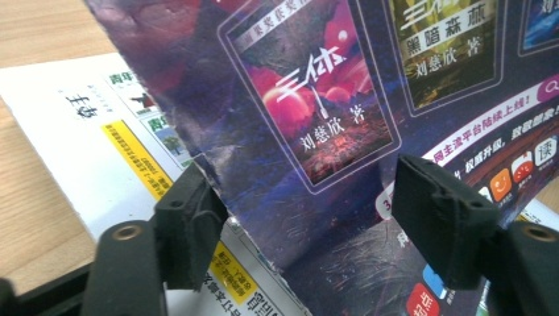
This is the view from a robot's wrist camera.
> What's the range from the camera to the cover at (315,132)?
8.1 centimetres
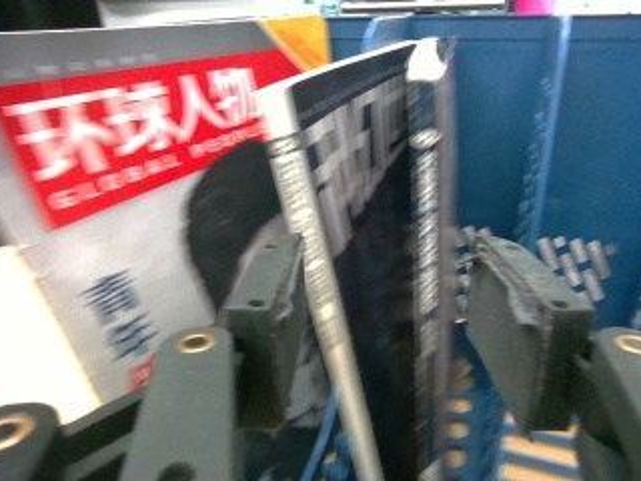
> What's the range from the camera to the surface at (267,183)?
25.2 centimetres
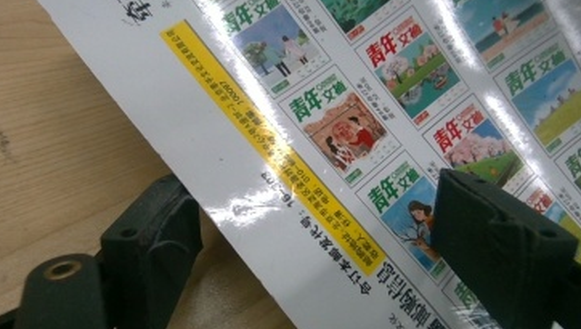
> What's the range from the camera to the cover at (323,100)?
10.4 centimetres
